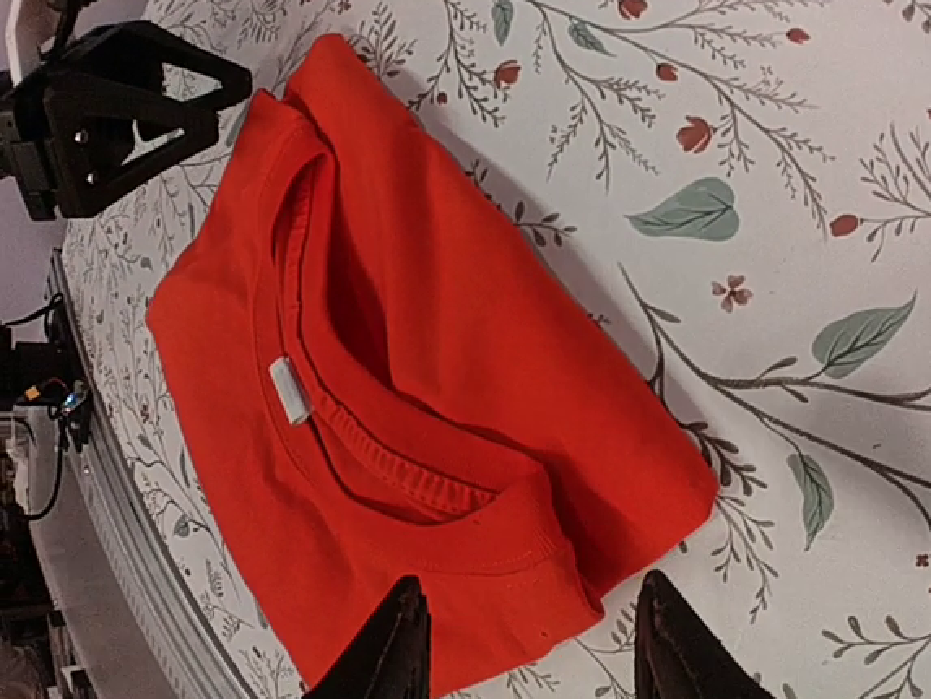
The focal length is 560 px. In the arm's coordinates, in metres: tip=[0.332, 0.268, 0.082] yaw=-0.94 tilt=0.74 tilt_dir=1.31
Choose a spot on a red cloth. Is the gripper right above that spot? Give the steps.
Red cloth: pixel (484, 454)
Spot straight below the gripper: (632, 524)
Error right in the image ≈ -0.045 m
Error up in the image ≈ 0.018 m
Image right, in the arm's axes = (cos(yaw), sin(yaw)) = (cos(-0.94), sin(-0.94)) = (0.590, -0.808)
Image up, in the arm's axes = (-sin(yaw), cos(yaw)) = (0.808, 0.590)
Move = error right × image right + error up × image up = -0.045 × (0.590, -0.808) + 0.018 × (0.808, 0.590) = (-0.012, 0.047) m
New position = tip + move = (0.332, 0.268) + (-0.012, 0.047) = (0.320, 0.315) m
Distance to move = √((-0.012)² + 0.047²) = 0.049 m
Lined up (within 0.02 m)? 0.049 ≥ 0.02, so no
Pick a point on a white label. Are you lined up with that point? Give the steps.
White label: pixel (298, 407)
Spot straight below the gripper: (632, 524)
Error right in the image ≈ -0.121 m
Error up in the image ≈ 0.030 m
Image right, in the arm's axes = (cos(yaw), sin(yaw)) = (cos(-0.94), sin(-0.94)) = (0.590, -0.808)
Image up, in the arm's axes = (-sin(yaw), cos(yaw)) = (0.808, 0.590)
Move = error right × image right + error up × image up = -0.121 × (0.590, -0.808) + 0.030 × (0.808, 0.590) = (-0.047, 0.115) m
New position = tip + move = (0.332, 0.268) + (-0.047, 0.115) = (0.285, 0.383) m
Distance to move = √((-0.047)² + 0.115²) = 0.124 m
Lined up (within 0.02 m)? 0.124 ≥ 0.02, so no
